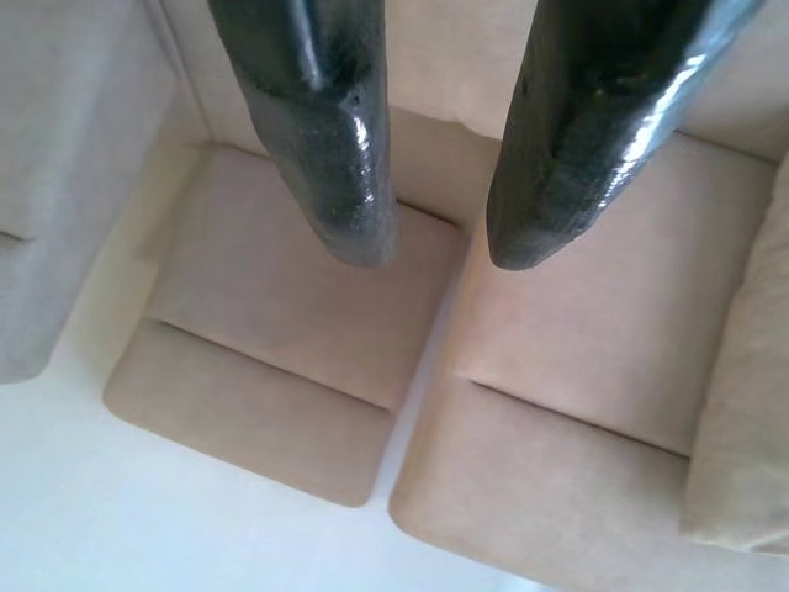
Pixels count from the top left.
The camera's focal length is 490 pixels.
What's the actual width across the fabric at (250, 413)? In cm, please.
About 19.6 centimetres.
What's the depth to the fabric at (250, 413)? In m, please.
Somewhere near 0.939 metres.
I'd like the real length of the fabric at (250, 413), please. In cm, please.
It's 54.4 centimetres long.
